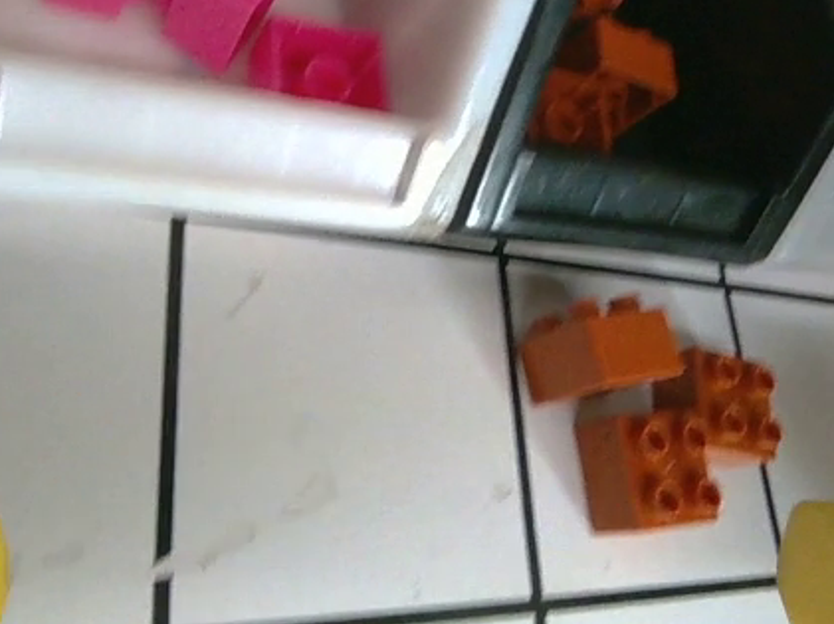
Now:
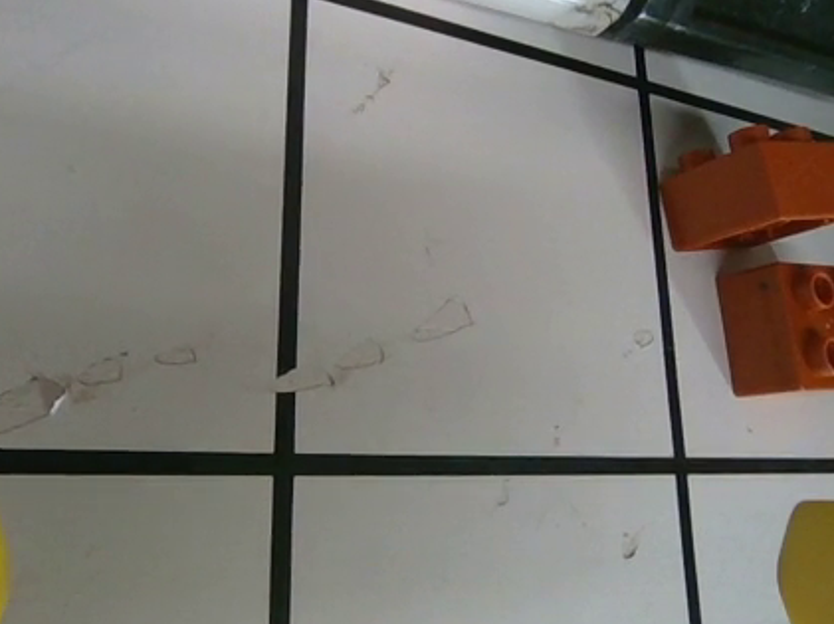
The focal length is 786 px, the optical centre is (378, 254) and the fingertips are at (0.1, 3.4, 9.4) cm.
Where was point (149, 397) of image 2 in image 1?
[38, 594]
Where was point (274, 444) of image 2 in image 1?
out of view
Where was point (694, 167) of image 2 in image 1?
[544, 334]
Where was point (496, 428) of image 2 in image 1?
[359, 589]
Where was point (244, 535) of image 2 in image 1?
out of view
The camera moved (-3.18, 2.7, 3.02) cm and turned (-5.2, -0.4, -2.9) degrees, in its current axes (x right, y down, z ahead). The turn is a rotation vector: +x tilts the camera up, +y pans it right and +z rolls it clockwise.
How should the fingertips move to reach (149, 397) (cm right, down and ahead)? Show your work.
In image 1: (38, 594)
Lens distortion: small
With the camera's turn undone = (38, 594) rotated by (5.2, 0.4, 2.9) degrees = (41, 495)
Parallax in x = 41 − 149 = -108 px
Pixels from centre = 41 − 378 = -337 px
Depth = (focal length × move right − pixels from centre × move ahead) ÷ parallax = (786 × (-3.18) − (-337) × 3.02) ÷ (-108) = (-2499.48 − (-1017.74)) ÷ (-108) = -1481.74 ÷ (-108) = 13.7 cm
Right of the camera = (x − centre x) × depth ÷ focal length = (149 − 378) × 13.7 ÷ 786 = -4.0 cm
Down from the camera = (y − centre y) × depth ÷ focal length = (397 − 254) × 13.7 ÷ 786 = 2.5 cm
From the fingertips = (right, down, depth) − fingertips = (-4.0, 2.5, 13.7) − (0.1, 3.4, 9.4) = (-4.1, -0.9, 4.3) cm
Is that point where the fingertips would close? no
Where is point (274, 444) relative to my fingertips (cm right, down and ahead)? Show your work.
In image 1: out of view, so can't triangulate
Depth ≈ 14.3 cm
Right of the camera = (x − centre x) × depth ÷ focal length = (274 − 378) × 14.3 ÷ 786 = -1.9 cm
Down from the camera = (y − centre y) × depth ÷ focal length = (444 − 254) × 14.3 ÷ 786 = 3.5 cm
From the fingertips = (right, down, depth) − fingertips = (-1.9, 3.5, 14.3) − (0.1, 3.4, 9.4) = (-2.0, 0.1, 4.9) cm
Is that point where the fingertips would close? no
